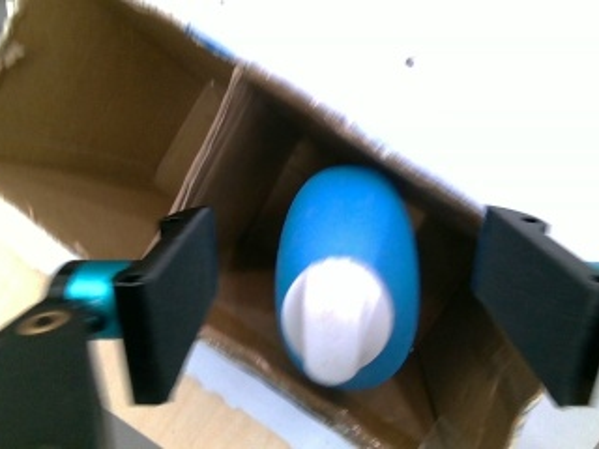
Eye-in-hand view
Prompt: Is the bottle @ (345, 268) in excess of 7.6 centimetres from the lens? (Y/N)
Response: Y.

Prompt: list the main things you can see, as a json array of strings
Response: ["blue bottle with a white cap", "cardboard box", "black gripper fingers"]

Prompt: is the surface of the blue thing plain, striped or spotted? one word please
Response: plain

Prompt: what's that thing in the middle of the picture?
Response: it looks like a blue bottle with a white cap, seen from above.

